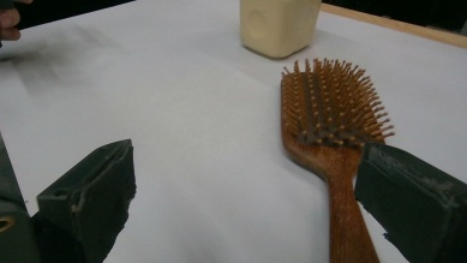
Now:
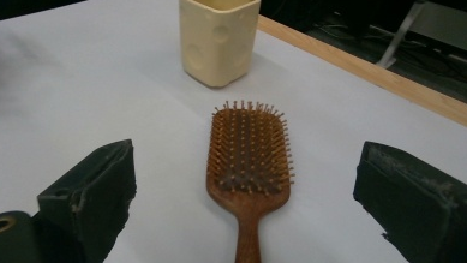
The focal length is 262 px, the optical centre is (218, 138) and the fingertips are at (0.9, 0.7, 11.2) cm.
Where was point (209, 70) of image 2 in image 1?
[272, 36]
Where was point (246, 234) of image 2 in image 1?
[340, 190]
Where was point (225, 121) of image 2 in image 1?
[300, 79]
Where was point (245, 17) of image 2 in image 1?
out of view
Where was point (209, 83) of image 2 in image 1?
[270, 53]
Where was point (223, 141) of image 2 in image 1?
[301, 98]
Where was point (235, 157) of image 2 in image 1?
[318, 112]
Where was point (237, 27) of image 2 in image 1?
out of view
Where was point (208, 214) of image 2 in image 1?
[286, 174]
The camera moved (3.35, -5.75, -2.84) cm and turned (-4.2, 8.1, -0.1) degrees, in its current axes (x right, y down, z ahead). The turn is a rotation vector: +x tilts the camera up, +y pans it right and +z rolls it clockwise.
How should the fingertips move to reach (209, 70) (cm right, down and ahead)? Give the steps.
Match in image 1: (272, 36)
Lens distortion: small
Corrected for the turn = (272, 36) rotated by (4.2, -8.1, 0.1) degrees = (236, 15)
Parallax in y = 15 - 70 = -55 px
Pixels from centre = 15 - 138 = -123 px
Depth = (focal length * move down - pixels from centre * move ahead) / parallax = (262 * (-5.75) - (-123) * (-2.84)) / (-55) = (-1506.5 - 349.32) / (-55) = -1855.82 / (-55) = 33.7 cm
Right of the camera = (x - centre x) * depth / focal length = (209 - 218) * 33.7 / 262 = -1.2 cm
Down from the camera = (y - centre y) * depth / focal length = (70 - 138) * 33.7 / 262 = -8.7 cm
From the fingertips = (right, down, depth) - fingertips = (-1.2, -8.7, 33.7) - (0.9, 0.7, 11.2) = (-2.1, -9.4, 22.5) cm
Would the fingertips close on that exact spot? no
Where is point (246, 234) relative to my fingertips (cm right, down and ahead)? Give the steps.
Match in image 1: (340, 190)
Lens distortion: small
Corrected for the turn = (340, 190) rotated by (4.2, -8.1, 0.1) degrees = (296, 168)
Parallax in y = 168 - 234 = -66 px
Pixels from centre = 168 - 138 = 30 px
Depth = (focal length * move down - pixels from centre * move ahead) / parallax = (262 * (-5.75) - 30 * (-2.84)) / (-66) = (-1506.5 - (-85.2)) / (-66) = -1421.3 / (-66) = 21.5 cm
Right of the camera = (x - centre x) * depth / focal length = (246 - 218) * 21.5 / 262 = 2.3 cm
Down from the camera = (y - centre y) * depth / focal length = (234 - 138) * 21.5 / 262 = 7.9 cm
From the fingertips = (right, down, depth) - fingertips = (2.3, 7.9, 21.5) - (0.9, 0.7, 11.2) = (1.4, 7.2, 10.3) cm
Would the fingertips close on that exact spot? no
